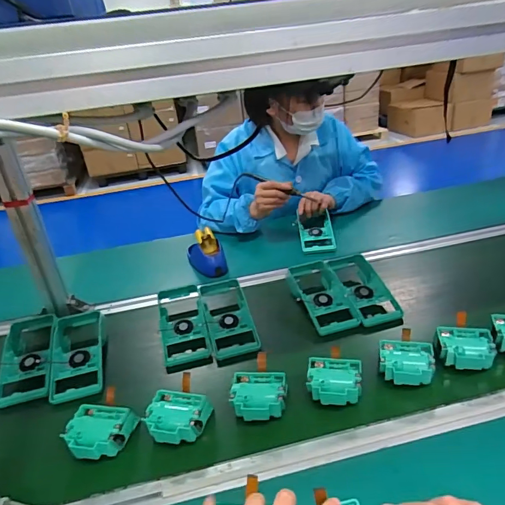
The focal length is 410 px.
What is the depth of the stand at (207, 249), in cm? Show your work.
Opposite edges: (207, 227), (207, 277)
Real span ~ 11.6 cm
Apparent span = 277 - 227 = 50 px
Depth = focal length * real span / apparent span = 410 * 11.6 / 50 = 95.1 cm
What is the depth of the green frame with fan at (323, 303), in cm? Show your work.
Opposite edges: (301, 264), (341, 332)
Real span ~ 15.2 cm
Apparent span = sqrt((341 - 301)**2 + (332 - 264)**2) = 79 px
Depth = focal length * real span / apparent span = 410 * 15.2 / 79 = 78.9 cm
